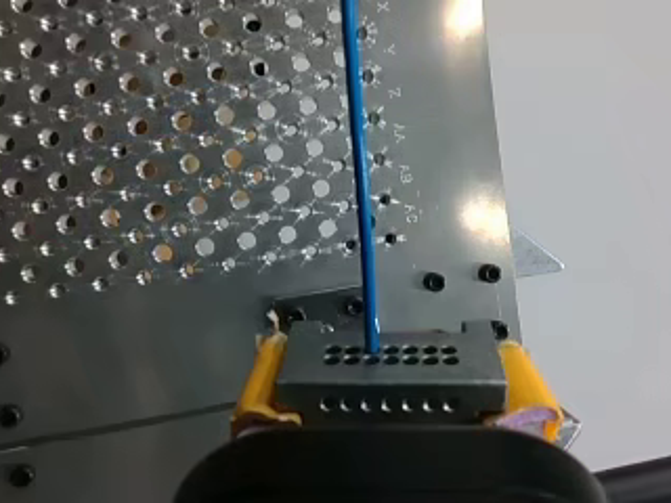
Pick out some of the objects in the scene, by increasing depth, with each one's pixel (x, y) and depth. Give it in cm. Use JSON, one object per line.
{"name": "black screw", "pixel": [22, 476], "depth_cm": 30.4}
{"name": "black screw", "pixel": [355, 307], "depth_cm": 31.2}
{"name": "black screw", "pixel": [433, 281], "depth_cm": 32.2}
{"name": "black screw", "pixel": [489, 273], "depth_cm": 32.4}

